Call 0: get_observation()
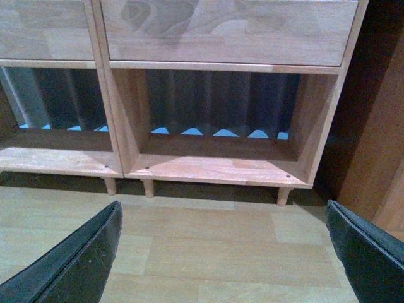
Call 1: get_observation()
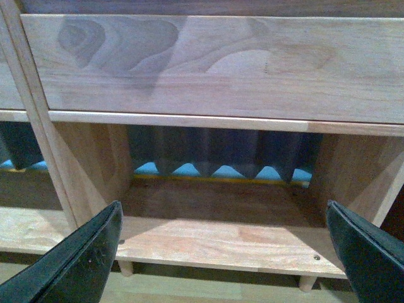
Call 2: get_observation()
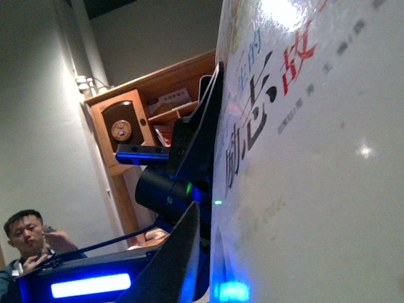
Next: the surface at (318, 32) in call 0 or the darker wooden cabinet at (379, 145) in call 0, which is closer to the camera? surface at (318, 32) in call 0
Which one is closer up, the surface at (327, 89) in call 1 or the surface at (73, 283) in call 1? surface at (73, 283) in call 1
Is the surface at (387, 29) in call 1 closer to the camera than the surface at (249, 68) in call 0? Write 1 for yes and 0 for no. 1
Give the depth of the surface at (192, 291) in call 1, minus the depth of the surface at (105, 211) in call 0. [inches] 21.7
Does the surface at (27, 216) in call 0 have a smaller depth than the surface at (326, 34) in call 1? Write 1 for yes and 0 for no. 0
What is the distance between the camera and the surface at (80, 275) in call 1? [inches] 2.8
